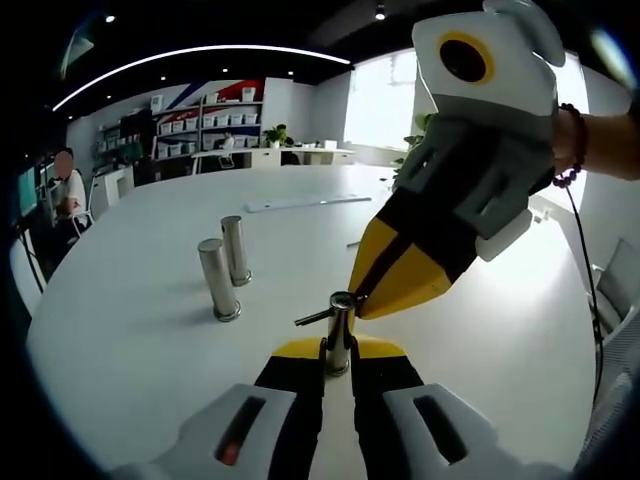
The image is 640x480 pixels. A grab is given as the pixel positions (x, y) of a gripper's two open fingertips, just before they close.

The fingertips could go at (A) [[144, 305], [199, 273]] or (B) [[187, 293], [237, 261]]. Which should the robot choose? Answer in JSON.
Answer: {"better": "B", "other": "finger_hits_object"}

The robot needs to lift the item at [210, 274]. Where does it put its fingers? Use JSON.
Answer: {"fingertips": [[195, 277], [242, 282]]}

